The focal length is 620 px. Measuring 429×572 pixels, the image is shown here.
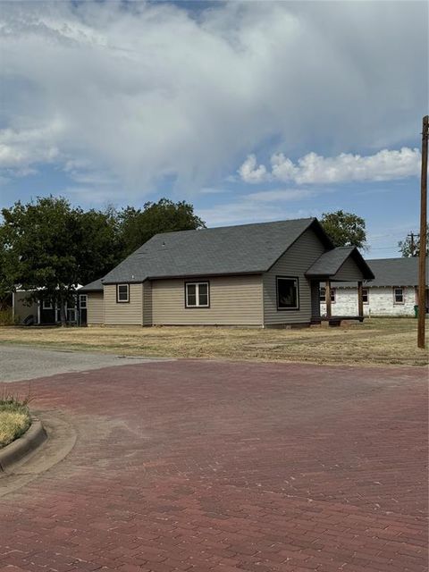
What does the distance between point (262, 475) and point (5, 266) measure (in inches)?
1419

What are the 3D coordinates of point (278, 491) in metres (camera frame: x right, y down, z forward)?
(0.59, 1.90, 5.77)

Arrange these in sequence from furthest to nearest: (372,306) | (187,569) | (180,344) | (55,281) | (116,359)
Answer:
(372,306) → (55,281) → (180,344) → (116,359) → (187,569)

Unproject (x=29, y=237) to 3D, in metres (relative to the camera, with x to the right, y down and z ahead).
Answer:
(-11.71, -3.08, 39.38)

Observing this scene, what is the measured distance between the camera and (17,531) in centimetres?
496

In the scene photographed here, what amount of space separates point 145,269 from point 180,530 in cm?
3178

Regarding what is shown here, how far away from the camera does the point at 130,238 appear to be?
180 ft

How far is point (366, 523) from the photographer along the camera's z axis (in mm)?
4938

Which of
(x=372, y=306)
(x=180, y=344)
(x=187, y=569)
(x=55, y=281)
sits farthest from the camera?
(x=372, y=306)

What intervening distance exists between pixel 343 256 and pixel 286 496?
29.8 m

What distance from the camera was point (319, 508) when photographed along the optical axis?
17.4 feet

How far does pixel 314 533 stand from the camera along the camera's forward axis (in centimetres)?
475

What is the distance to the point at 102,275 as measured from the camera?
148 ft

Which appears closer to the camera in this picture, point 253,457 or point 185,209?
point 253,457

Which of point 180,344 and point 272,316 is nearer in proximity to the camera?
point 180,344

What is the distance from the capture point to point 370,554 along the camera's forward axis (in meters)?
4.36

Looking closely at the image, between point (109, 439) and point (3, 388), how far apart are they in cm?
534

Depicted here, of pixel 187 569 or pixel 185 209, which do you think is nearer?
pixel 187 569

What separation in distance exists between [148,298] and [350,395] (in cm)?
2521

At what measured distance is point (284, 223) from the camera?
35.2m

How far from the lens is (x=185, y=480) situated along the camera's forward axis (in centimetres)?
618

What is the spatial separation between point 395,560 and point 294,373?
33.5 ft

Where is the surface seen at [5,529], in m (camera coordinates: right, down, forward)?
(-1.67, 1.95, 5.00)
